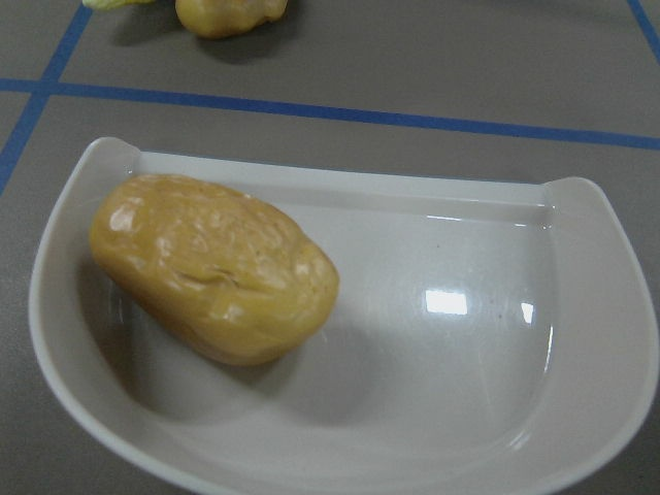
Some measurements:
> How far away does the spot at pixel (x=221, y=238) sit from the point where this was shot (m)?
0.161
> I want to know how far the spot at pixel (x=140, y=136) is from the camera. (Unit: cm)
25.7
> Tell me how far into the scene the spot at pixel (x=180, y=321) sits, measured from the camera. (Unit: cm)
16.2
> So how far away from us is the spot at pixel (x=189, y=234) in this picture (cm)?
16.1
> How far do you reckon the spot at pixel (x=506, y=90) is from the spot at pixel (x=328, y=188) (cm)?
14.4
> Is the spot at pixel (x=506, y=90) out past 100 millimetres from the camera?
Yes.
